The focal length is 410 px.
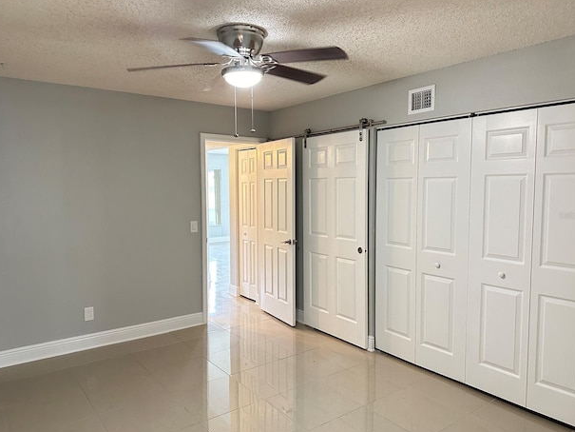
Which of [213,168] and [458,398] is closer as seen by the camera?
[458,398]

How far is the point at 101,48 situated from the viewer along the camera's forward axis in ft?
8.60

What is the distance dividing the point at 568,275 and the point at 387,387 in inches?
57.6

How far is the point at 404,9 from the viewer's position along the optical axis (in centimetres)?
207

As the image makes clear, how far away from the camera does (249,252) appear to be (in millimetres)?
5302

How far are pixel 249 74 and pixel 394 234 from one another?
1.96 m

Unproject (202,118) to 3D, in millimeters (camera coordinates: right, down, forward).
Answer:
(-910, -1049, 4373)

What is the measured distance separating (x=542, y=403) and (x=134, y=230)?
11.9 feet

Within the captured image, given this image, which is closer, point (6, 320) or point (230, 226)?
point (6, 320)

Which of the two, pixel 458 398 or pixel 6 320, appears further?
pixel 6 320

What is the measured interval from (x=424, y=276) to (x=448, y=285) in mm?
212

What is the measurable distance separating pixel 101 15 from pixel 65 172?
1932 mm

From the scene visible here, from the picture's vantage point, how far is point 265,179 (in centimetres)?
467

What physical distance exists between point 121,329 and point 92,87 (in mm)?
2298

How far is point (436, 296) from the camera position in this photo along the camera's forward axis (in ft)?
10.5

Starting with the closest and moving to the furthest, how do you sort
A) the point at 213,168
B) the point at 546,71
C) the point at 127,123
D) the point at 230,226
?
the point at 546,71, the point at 127,123, the point at 230,226, the point at 213,168

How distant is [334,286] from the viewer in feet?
13.2

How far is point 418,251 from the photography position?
3300 millimetres

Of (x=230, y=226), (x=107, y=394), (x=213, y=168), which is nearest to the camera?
(x=107, y=394)

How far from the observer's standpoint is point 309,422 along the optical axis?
8.57 feet

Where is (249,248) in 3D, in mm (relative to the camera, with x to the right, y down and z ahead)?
(-495, 428, 5298)

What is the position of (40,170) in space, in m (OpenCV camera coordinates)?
(-2.13, -0.39, 3.52)

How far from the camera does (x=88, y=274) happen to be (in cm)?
379
